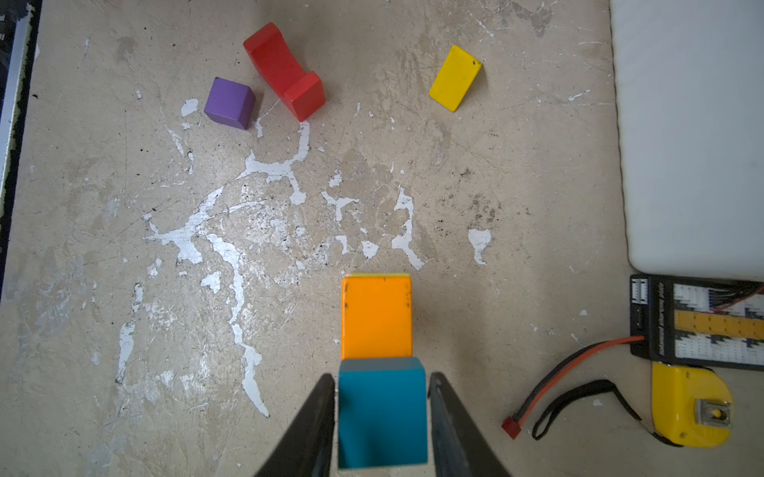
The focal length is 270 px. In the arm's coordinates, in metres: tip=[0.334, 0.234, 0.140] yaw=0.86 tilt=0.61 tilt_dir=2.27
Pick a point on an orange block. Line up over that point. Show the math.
Orange block: at (375, 293)
Spot straight below the gripper: (378, 389)
Error right in the picture: about 0.000 m
Error up in the picture: about 0.030 m
Picture right, in the arm's axes = (cos(yaw), sin(yaw)) = (cos(0.86), sin(0.86)) = (0.652, 0.758)
Picture up, in the arm's axes = (-sin(yaw), cos(yaw)) = (-0.758, 0.652)
Move = error right * picture right + error up * picture up = 0.000 * (0.652, 0.758) + 0.030 * (-0.758, 0.652) = (-0.023, 0.020) m
New position = tip + move = (0.334, 0.234) + (-0.023, 0.020) = (0.311, 0.254) m
Distance to move = sqrt((-0.023)^2 + 0.020^2) = 0.030 m
Lined up to begin with (within 0.02 m)? 0.030 >= 0.02, so no
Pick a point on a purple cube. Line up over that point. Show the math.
Purple cube: at (229, 105)
Spot straight below the gripper: (378, 389)
Error right in the picture: about -0.108 m
Error up in the picture: about 0.167 m
Picture right, in the arm's axes = (cos(yaw), sin(yaw)) = (cos(0.86), sin(0.86)) = (0.652, 0.758)
Picture up, in the arm's axes = (-sin(yaw), cos(yaw)) = (-0.758, 0.652)
Move = error right * picture right + error up * picture up = -0.108 * (0.652, 0.758) + 0.167 * (-0.758, 0.652) = (-0.197, 0.027) m
New position = tip + move = (0.334, 0.234) + (-0.197, 0.027) = (0.137, 0.261) m
Distance to move = sqrt((-0.197)^2 + 0.027^2) = 0.199 m
Lined up to begin with (within 0.02 m)? 0.199 >= 0.02, so no
